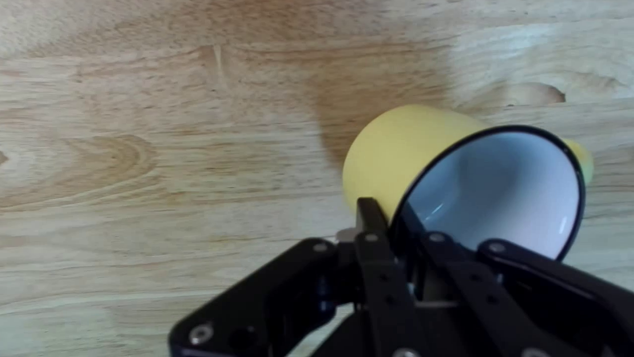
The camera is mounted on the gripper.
Looking through the camera, the spot at (368, 117) is about 24.2 cm away.
Relative to the camera, the spot at (325, 57) sits at a depth of 22.2 cm.
Seen from the camera, the spot at (257, 242) lies at a depth of 28.8 cm.
